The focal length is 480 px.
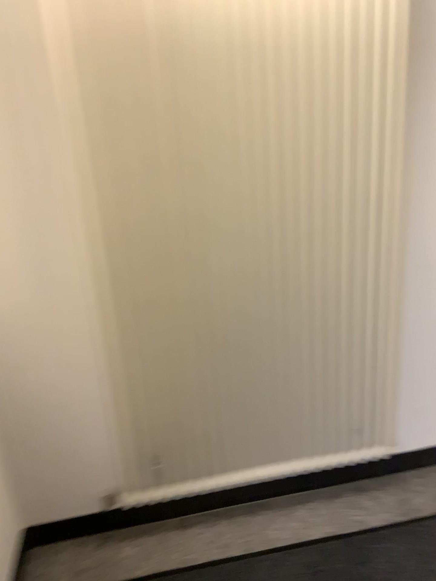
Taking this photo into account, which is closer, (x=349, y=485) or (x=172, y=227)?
(x=172, y=227)

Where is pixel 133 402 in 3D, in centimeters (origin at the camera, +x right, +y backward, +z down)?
(-29, -167, 41)

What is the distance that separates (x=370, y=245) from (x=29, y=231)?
1091 millimetres

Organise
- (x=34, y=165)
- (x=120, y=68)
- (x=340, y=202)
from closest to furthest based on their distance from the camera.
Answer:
(x=120, y=68) < (x=34, y=165) < (x=340, y=202)

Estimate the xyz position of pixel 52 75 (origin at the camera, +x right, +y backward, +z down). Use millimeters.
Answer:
(-464, -1353, -590)

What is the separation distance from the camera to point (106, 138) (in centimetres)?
141

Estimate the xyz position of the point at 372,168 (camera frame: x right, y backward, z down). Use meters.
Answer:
(0.49, -1.51, -0.37)

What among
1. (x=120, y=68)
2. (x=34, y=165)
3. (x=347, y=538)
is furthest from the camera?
(x=347, y=538)

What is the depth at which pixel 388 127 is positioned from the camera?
1479 millimetres

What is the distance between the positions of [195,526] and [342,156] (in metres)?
1.41

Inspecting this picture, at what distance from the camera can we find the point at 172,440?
1705 mm

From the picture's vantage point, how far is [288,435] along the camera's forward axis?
176 centimetres

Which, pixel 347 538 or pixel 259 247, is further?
pixel 347 538

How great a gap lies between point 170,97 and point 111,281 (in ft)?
1.89

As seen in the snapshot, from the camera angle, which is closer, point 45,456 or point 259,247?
point 259,247

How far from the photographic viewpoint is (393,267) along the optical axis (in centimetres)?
162

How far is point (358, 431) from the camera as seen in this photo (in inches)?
71.5

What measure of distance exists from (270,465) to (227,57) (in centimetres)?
139

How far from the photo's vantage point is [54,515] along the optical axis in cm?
177

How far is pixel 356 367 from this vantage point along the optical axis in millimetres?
1732

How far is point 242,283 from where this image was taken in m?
1.59

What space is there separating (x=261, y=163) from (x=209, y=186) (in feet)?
0.57

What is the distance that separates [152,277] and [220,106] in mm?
548
